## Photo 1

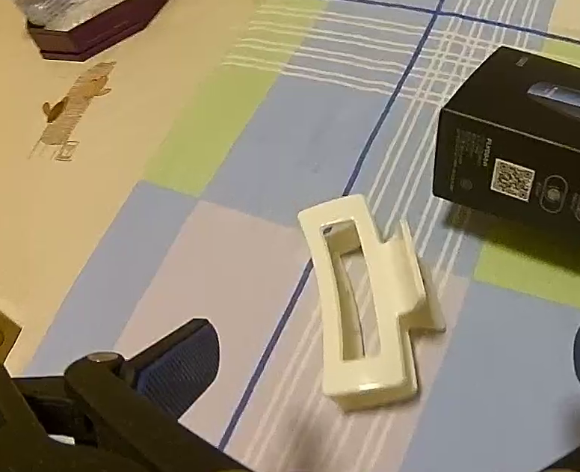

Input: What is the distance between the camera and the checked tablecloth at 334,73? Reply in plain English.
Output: The camera sees the checked tablecloth at 334,73 at a depth of 32.6cm.
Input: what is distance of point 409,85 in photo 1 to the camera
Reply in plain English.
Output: Seen from the camera, point 409,85 in photo 1 lies at a depth of 30.6cm.
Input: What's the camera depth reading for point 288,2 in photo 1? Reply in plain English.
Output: The z-distance from the camera to point 288,2 in photo 1 is 37.2cm.
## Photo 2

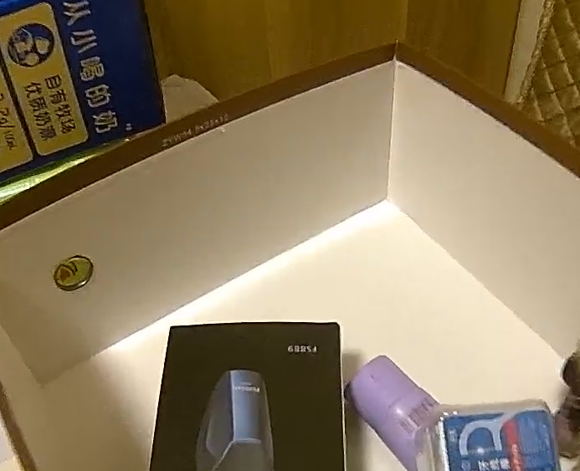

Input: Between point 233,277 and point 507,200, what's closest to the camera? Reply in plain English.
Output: Of point 233,277 and point 507,200, the shallower in depth is point 507,200.
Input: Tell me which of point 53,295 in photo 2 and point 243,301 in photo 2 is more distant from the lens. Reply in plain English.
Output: From the camera's viewpoint, the farther of point 53,295 in photo 2 and point 243,301 in photo 2 is point 243,301 in photo 2.
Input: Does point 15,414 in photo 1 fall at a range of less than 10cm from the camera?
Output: yes
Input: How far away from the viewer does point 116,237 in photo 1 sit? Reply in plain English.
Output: Point 116,237 in photo 1 sits 30.3cm from the camera.
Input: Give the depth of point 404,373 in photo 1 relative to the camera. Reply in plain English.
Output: Point 404,373 in photo 1 lies at roughly 20.1cm from the camera.
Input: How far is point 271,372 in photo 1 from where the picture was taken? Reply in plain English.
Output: Along the camera's viewing axis, point 271,372 in photo 1 is 24.0cm out.
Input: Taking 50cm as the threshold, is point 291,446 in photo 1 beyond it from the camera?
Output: no
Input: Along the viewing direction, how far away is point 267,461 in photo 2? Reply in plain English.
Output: Point 267,461 in photo 2 sits 23.4cm from the camera.
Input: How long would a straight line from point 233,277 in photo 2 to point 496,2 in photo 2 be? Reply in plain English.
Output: The Euclidean distance from point 233,277 in photo 2 to point 496,2 in photo 2 measures 57.3cm.
